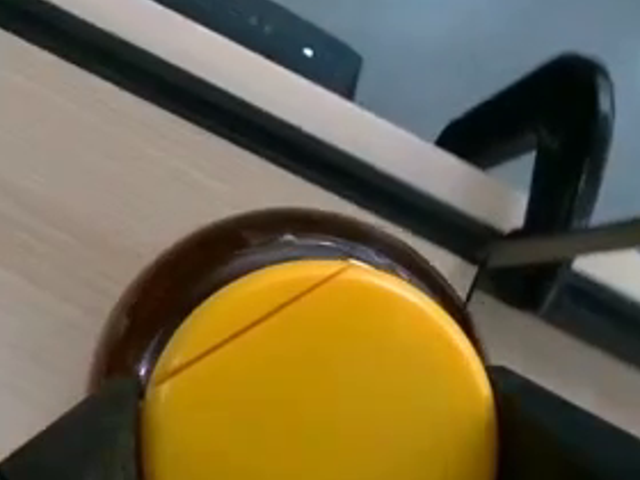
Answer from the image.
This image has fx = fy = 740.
What's the depth to pixel (x=200, y=348) (centimetres)?
Answer: 8.9 cm
If I'm looking through this camera, how far away is pixel (x=12, y=334) (centimetres)?
Answer: 21.1 cm
Give the depth of pixel (x=584, y=362) relative to the camera. [centimetres]
Answer: 28.6 cm
When you look at this photo, can you tell me which of the two, pixel (x=165, y=472) or pixel (x=108, y=277), is positioned farther away from the camera that took it?
Answer: pixel (x=108, y=277)
Guess how far pixel (x=106, y=440) is from the lens. [centimetres]
Answer: 7.9 cm
Using depth, how far is pixel (x=200, y=348) from pixel (x=12, y=334) (centimetres)?
Answer: 14.5 cm
